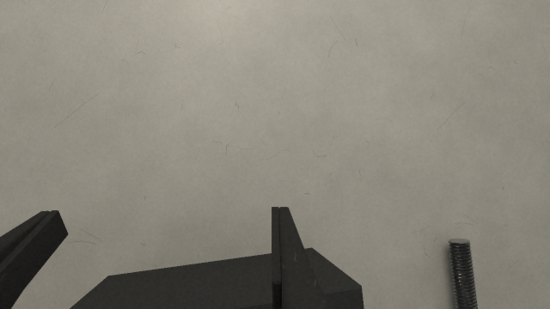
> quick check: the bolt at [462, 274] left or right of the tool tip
Pretty sure it's right.
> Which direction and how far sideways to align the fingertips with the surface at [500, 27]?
Roughly 24.9 centimeters right for the surface at [500, 27].
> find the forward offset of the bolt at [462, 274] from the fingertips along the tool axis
Roughly 8.9 centimeters ahead of the tips.
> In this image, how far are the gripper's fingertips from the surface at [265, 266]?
11.9 centimeters from the fingertips.
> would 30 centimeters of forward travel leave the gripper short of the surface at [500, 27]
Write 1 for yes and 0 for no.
0
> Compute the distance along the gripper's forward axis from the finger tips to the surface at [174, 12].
The surface at [174, 12]: 18.6 centimeters.
